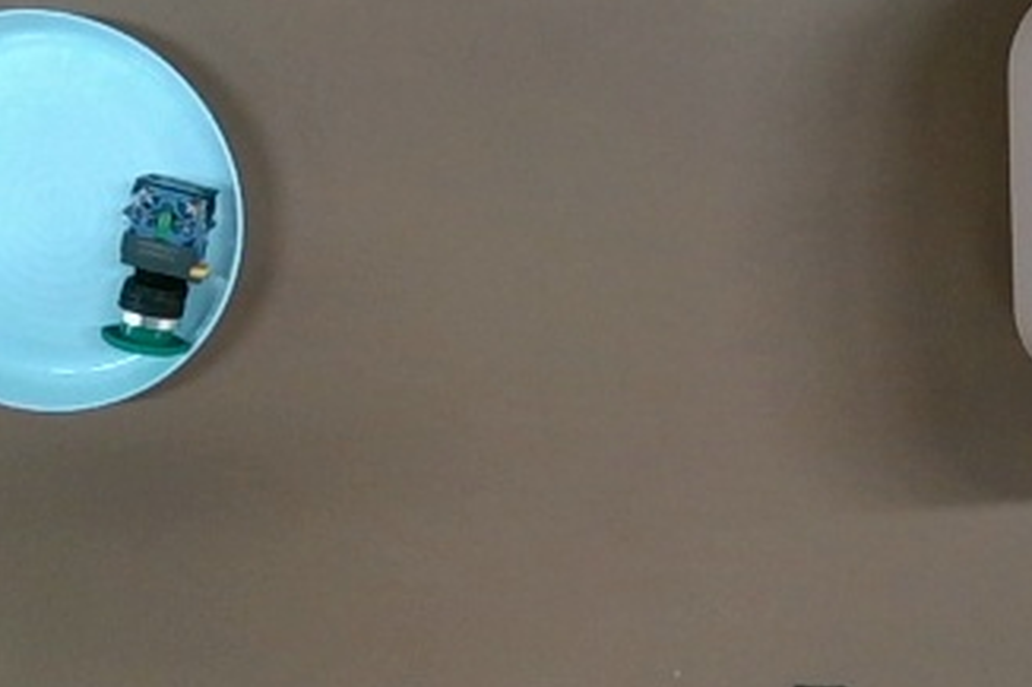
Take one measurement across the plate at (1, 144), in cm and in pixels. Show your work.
Actual size: about 18.5 cm
Opposite edges: (39, 11), (39, 409)
Apparent size = 409 - 11 = 398 px
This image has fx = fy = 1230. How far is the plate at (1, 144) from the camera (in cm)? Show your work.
Distance = focal length * actual size / apparent size = 1230 * 18.5 / 398 = 57.2 cm
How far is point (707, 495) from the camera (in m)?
0.596
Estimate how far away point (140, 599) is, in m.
0.609
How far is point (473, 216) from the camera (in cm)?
57.3
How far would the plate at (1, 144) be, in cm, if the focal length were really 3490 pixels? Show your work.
Distance = focal length * actual size / apparent size = 3490 * 18.5 / 398 = 162.2 cm
